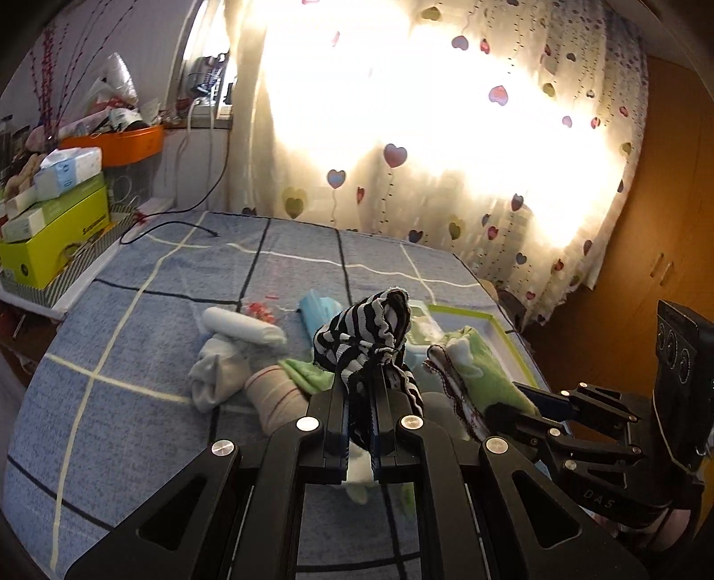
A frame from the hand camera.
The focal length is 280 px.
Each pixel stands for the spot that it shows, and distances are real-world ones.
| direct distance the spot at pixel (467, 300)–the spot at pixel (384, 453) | 52 centimetres |
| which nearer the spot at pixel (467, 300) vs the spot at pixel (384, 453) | the spot at pixel (384, 453) |
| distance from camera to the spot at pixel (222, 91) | 49 centimetres |
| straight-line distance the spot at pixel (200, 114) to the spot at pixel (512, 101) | 85 centimetres |
